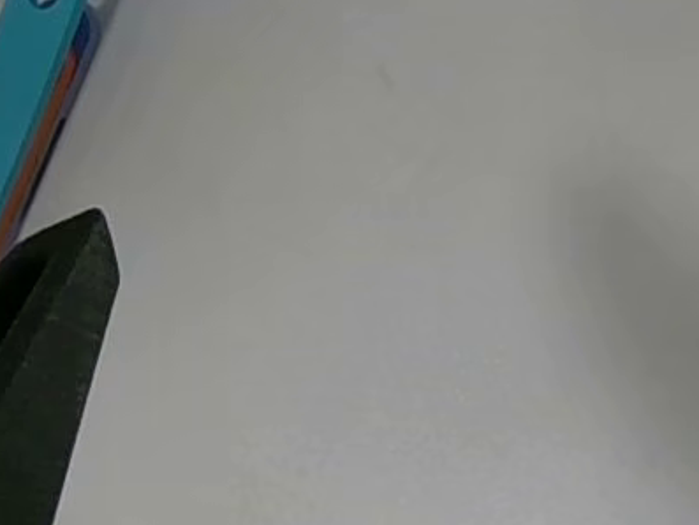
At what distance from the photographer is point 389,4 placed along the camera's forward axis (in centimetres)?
26.0

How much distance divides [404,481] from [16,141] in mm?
123

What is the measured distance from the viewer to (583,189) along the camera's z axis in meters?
0.235

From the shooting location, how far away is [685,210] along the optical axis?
0.743 feet

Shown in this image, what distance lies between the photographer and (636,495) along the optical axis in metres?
0.221

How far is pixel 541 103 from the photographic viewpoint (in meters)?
0.242

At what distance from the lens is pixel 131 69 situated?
0.284 m

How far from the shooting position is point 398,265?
24.9cm

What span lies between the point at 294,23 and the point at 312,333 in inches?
2.84

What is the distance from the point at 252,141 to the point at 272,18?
0.029m

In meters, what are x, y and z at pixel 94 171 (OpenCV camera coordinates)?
(-0.061, -0.022, 0.284)

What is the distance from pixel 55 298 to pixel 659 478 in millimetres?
147

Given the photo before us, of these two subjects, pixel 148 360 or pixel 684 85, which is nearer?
pixel 684 85

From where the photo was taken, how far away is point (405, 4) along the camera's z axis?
0.847ft

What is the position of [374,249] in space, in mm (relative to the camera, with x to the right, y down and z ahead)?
(6, -3, 252)

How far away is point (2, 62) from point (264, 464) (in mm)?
116

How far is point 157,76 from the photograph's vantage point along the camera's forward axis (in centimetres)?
28.1

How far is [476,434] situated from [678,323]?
0.156ft

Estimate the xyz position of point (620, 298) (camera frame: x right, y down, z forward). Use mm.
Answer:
(55, 7, 229)
